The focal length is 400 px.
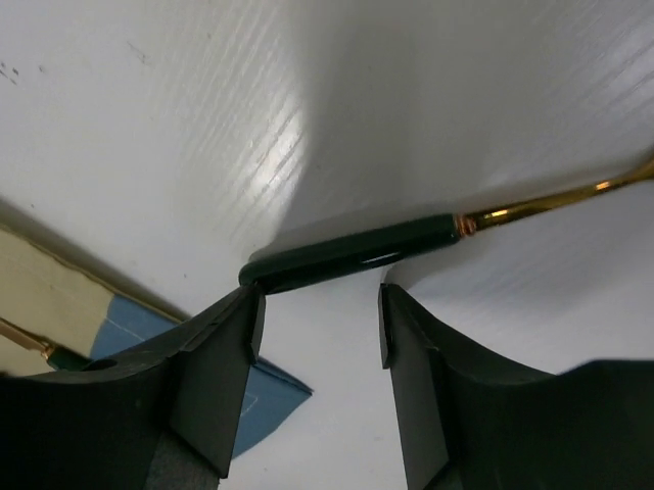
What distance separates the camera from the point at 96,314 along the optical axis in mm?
197

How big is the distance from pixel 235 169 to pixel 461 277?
0.086m

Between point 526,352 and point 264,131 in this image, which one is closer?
point 264,131

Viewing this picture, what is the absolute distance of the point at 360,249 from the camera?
0.134 metres

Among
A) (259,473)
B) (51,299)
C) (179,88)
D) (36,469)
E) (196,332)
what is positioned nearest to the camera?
(36,469)

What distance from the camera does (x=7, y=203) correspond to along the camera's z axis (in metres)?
0.167

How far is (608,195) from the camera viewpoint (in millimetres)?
113

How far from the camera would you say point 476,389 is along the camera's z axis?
5.2cm

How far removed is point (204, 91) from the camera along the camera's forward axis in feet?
0.394

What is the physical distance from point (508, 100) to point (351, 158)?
0.046m

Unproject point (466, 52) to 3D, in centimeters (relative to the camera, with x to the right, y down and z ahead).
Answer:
(3.3, -4.7, 10.0)

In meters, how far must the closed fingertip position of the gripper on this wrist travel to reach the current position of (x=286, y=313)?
0.029

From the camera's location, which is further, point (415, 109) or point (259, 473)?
point (259, 473)

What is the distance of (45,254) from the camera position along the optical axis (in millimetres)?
177

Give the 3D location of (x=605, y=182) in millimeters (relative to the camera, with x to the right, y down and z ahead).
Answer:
(75, -17, 111)

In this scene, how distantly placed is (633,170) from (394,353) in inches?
3.25

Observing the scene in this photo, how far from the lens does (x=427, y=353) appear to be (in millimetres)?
82

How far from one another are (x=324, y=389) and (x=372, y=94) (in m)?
0.143

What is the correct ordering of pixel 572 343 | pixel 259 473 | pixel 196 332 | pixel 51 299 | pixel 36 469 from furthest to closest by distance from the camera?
pixel 259 473 > pixel 51 299 > pixel 572 343 > pixel 196 332 > pixel 36 469

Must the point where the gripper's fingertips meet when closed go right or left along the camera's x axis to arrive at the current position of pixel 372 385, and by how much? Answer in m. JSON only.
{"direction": "right", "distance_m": 0.023}

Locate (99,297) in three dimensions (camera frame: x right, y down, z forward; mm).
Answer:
(-112, 26, 188)

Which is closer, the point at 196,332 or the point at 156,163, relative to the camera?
the point at 196,332

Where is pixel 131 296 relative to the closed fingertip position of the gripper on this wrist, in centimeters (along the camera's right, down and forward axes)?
(-8.9, 0.6, 3.6)

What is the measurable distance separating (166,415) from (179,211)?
9.5 cm

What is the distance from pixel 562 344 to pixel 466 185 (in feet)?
0.251

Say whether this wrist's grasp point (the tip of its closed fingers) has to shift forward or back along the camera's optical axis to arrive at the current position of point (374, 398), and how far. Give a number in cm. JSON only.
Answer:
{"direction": "forward", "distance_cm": 4.3}

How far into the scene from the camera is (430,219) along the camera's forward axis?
12.7 centimetres
